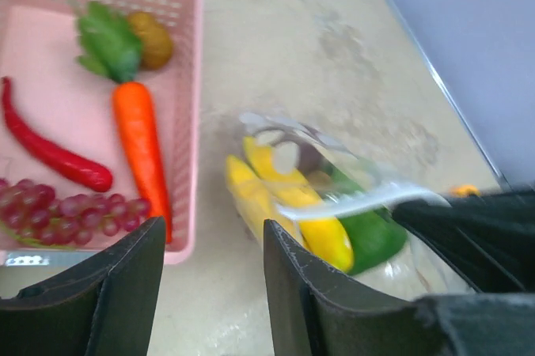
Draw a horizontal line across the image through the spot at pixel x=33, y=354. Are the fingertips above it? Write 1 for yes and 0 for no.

1

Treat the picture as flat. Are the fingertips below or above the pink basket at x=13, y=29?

below

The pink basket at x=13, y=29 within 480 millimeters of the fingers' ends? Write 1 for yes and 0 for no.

1

